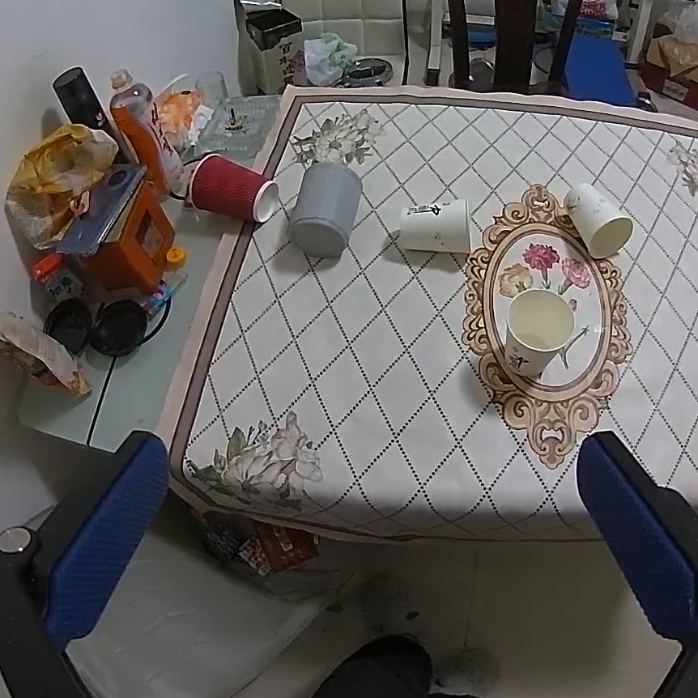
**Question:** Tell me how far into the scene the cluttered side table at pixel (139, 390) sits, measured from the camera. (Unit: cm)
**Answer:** 57.7cm.

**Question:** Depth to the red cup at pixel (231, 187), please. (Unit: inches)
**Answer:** 26.2in.

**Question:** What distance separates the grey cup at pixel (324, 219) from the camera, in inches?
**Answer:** 23.9in.

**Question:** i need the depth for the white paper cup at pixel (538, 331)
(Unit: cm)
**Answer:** 48.5cm.

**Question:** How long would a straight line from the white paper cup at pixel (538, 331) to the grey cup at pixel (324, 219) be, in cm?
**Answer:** 28.9cm.

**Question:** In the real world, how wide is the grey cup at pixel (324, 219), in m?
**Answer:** 0.082m.

